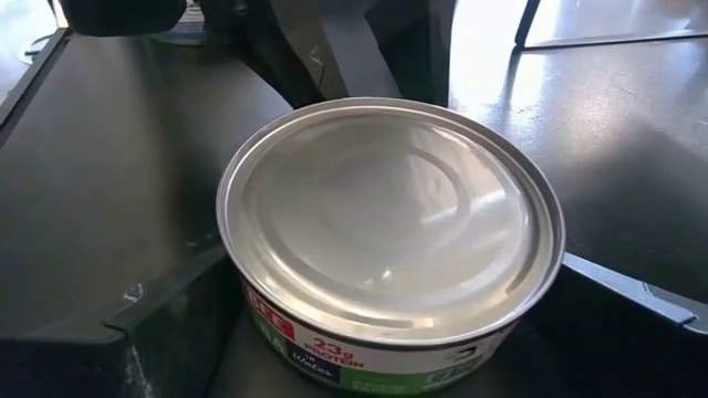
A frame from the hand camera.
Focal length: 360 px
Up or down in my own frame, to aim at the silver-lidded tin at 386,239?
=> Up
